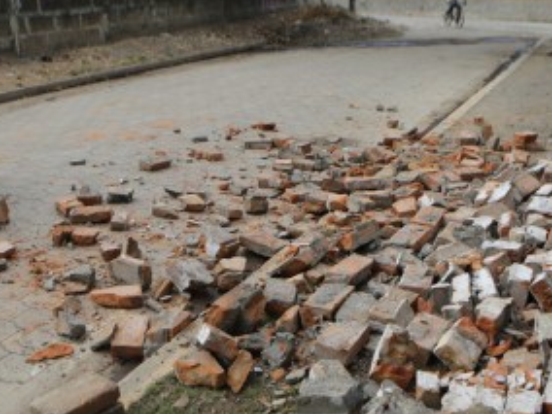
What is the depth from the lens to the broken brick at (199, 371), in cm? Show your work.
Edge pixels: (173, 370), (225, 370)
True size parallel to the image plane ≈ 28.0 cm
Size in the image = 225 - 173 = 52 px
Focal length ≈ 660 px
Depth = focal length × true size / size in the image = 660 × 28.0 / 52 = 355.4 cm
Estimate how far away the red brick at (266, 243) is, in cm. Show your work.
Edge pixels: (239, 234), (283, 248)
True size parallel to the image plane ≈ 35.7 cm
Size in the image = √((283 - 239)² + (248 - 234)²) = 46 px
Depth = focal length × true size / size in the image = 660 × 35.7 / 46 = 512.2 cm
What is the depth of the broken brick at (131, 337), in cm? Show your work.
Edge pixels: (129, 314), (129, 361)
True size parallel to the image plane ≈ 27.7 cm
Size in the image = 361 - 314 = 47 px
Depth = focal length × true size / size in the image = 660 × 27.7 / 47 = 389.0 cm
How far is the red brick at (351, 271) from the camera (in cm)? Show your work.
Edge pixels: (326, 271), (371, 271)
True size parallel to the image plane ≈ 31.5 cm
Size in the image = 371 - 326 = 45 px
Depth = focal length × true size / size in the image = 660 × 31.5 / 45 = 462.0 cm
